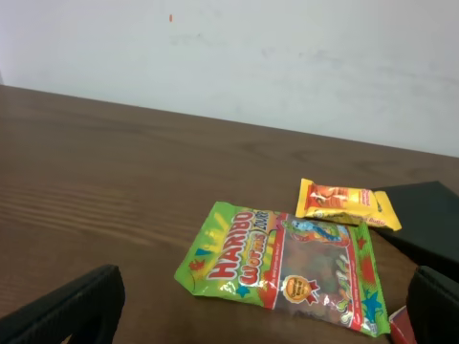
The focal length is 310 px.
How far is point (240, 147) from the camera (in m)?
0.53
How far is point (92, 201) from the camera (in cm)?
36.0
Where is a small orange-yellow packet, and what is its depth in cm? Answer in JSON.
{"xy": [349, 205], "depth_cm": 37.8}
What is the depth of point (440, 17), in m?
0.50
